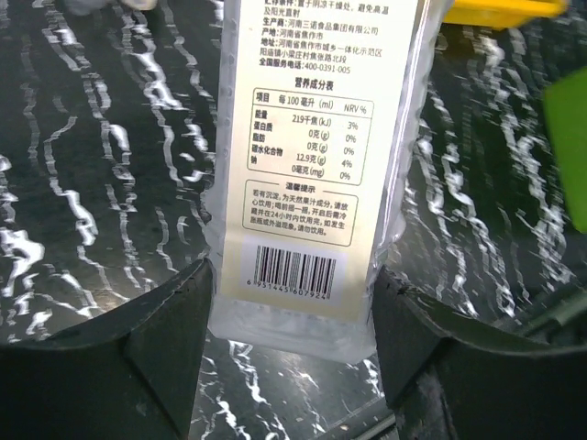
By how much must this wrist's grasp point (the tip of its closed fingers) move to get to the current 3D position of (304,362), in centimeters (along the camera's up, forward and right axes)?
(-13.0, 23.4, 1.3)

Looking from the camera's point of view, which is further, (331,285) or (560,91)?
(560,91)

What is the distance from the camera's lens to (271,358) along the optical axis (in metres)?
0.372

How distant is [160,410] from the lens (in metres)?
0.090

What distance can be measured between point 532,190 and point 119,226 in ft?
1.749

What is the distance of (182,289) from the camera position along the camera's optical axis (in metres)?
0.109

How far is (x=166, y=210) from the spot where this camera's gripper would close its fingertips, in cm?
23.5

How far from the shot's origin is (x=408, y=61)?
0.105m

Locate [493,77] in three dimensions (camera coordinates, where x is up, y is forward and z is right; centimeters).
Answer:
(20.3, 49.3, 27.7)

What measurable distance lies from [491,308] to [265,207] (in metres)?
0.456

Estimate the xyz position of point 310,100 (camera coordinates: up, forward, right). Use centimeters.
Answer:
(3.8, 11.1, 0.5)

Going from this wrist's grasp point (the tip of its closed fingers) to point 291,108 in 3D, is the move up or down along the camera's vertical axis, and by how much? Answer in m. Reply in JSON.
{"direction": "up", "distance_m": 0.055}

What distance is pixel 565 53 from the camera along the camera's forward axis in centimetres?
54.1

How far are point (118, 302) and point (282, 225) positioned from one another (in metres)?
0.271

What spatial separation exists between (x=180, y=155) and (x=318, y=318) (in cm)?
27.5

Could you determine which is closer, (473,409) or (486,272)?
(473,409)

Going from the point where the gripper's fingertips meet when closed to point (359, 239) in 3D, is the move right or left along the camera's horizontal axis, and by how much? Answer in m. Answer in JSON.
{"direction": "right", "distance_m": 0.024}

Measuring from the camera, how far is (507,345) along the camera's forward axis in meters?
0.066

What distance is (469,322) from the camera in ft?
0.282

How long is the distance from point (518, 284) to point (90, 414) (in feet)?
1.799

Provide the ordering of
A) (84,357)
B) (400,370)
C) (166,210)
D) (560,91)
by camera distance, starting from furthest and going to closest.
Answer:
(560,91) > (166,210) > (400,370) > (84,357)

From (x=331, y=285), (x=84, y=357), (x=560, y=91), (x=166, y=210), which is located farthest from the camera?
(x=560, y=91)

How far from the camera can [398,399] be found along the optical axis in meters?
0.104

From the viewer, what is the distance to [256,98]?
113mm

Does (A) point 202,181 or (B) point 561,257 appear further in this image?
(B) point 561,257

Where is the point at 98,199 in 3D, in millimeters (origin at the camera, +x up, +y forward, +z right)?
(22, 328, -181)

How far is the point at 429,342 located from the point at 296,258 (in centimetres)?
5.5
